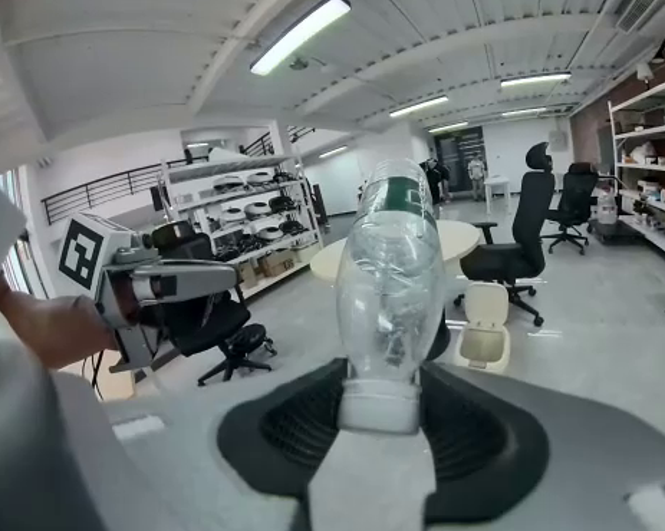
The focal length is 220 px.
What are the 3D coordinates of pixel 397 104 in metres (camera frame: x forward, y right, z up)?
(3.693, 1.183, 3.356)

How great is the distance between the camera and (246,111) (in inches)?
110.63

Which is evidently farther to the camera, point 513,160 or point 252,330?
point 513,160

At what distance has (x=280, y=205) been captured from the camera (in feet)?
9.770

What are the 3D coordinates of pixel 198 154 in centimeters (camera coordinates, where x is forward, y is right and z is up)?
(696.4, -490.1, 383.0)

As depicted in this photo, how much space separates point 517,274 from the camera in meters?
0.935

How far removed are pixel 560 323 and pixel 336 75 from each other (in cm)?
371.8

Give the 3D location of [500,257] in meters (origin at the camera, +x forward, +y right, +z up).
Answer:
(0.959, 0.912, 0.040)

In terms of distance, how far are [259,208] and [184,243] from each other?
4.679ft

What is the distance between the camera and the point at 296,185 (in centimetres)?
325.0

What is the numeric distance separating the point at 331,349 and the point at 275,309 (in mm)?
1090

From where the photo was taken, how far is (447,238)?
0.937m

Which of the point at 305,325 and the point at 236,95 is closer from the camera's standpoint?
the point at 305,325

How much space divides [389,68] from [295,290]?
3121 mm

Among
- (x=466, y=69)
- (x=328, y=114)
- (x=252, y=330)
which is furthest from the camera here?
(x=328, y=114)

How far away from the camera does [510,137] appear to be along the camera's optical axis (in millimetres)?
3867

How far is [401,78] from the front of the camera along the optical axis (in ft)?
8.634

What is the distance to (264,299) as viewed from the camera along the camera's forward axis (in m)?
2.783

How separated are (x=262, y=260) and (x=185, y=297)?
284.4 cm

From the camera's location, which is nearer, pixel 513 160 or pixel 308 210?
pixel 308 210

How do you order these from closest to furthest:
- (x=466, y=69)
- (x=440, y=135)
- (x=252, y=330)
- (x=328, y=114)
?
1. (x=252, y=330)
2. (x=466, y=69)
3. (x=328, y=114)
4. (x=440, y=135)

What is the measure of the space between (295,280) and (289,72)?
2760 millimetres

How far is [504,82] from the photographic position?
6.448 feet
